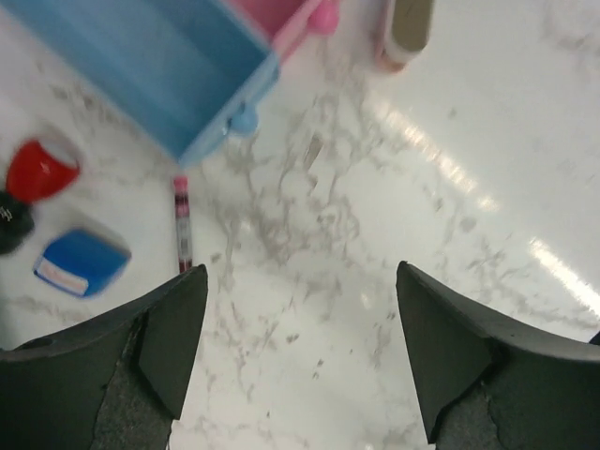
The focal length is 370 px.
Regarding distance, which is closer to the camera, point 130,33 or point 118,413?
point 118,413

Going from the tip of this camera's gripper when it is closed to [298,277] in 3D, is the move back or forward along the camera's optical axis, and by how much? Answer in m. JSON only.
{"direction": "forward", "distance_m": 0.136}

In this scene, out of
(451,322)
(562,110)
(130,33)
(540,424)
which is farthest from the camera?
(562,110)

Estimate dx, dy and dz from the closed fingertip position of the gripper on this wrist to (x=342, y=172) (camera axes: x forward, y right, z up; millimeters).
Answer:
(120, 29, 58)

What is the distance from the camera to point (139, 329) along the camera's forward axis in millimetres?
89

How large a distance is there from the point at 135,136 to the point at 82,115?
36mm

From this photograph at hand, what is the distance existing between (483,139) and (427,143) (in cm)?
4.3

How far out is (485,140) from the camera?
0.273 meters

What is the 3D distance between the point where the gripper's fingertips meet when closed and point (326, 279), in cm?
14.2

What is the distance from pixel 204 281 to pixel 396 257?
18.1cm

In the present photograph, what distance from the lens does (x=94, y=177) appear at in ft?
0.834

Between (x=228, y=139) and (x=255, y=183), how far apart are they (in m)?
0.036

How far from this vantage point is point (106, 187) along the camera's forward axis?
0.842 ft

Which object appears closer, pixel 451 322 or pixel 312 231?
pixel 451 322

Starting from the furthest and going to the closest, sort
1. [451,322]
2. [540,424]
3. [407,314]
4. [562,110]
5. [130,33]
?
[562,110] → [130,33] → [407,314] → [451,322] → [540,424]

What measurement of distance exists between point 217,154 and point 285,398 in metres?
0.209

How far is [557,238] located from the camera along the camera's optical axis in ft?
0.976

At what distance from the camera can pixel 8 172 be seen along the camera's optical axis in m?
0.223

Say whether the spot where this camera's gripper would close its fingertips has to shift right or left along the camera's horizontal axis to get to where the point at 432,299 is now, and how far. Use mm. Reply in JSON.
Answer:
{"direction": "right", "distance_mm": 38}

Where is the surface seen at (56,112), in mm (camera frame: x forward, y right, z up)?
(242, -166, 76)

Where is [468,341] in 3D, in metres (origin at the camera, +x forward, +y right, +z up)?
(0.083, 0.037, -0.026)

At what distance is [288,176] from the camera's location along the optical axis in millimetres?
266

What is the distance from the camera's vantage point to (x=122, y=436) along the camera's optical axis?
0.268ft

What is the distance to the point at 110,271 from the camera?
0.784 feet

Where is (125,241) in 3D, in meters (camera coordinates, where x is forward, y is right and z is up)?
(0.267, -0.131, -0.011)

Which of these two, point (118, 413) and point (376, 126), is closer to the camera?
point (118, 413)

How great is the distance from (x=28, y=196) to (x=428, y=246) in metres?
0.279
